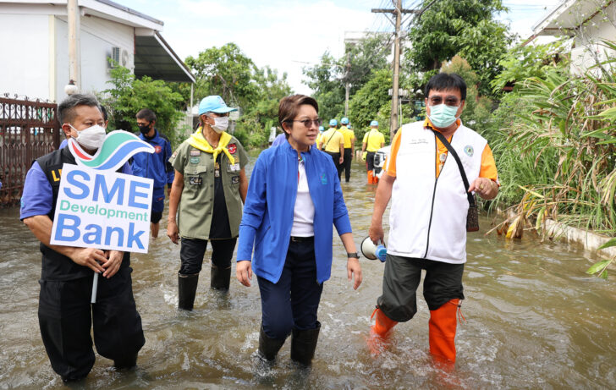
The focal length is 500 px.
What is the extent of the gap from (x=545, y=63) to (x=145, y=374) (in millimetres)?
11037

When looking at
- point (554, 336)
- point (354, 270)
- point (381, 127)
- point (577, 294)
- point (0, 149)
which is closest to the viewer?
point (354, 270)

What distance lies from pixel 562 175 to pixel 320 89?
1593 inches

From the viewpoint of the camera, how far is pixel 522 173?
8.80m

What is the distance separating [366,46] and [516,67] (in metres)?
32.9

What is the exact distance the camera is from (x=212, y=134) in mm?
4832

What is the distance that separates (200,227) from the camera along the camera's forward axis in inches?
183

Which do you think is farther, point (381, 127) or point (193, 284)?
point (381, 127)

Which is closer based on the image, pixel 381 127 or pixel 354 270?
pixel 354 270

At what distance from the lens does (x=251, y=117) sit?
5253 cm

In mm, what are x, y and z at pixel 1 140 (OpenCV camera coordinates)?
(-6116, -1097, 9945)

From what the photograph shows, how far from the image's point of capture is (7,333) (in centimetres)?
421

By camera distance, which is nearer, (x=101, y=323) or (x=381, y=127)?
(x=101, y=323)

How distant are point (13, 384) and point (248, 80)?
3488cm

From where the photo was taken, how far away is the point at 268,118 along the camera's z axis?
55.5m

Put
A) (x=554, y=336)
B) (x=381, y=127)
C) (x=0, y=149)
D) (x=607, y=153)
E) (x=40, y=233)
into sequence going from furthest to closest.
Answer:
(x=381, y=127) > (x=0, y=149) > (x=607, y=153) > (x=554, y=336) > (x=40, y=233)

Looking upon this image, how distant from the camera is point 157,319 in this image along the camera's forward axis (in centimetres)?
464

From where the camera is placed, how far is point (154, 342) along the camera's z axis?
4141 mm

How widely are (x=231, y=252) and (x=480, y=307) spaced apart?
261 centimetres

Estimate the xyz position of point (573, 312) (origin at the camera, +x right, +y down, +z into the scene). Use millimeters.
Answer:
(2632, 1167, 4949)

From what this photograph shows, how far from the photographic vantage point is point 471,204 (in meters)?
3.60

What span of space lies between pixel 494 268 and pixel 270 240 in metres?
4.22

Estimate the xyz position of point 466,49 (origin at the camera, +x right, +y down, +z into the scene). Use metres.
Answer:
(6.96, -6.39, 21.89)
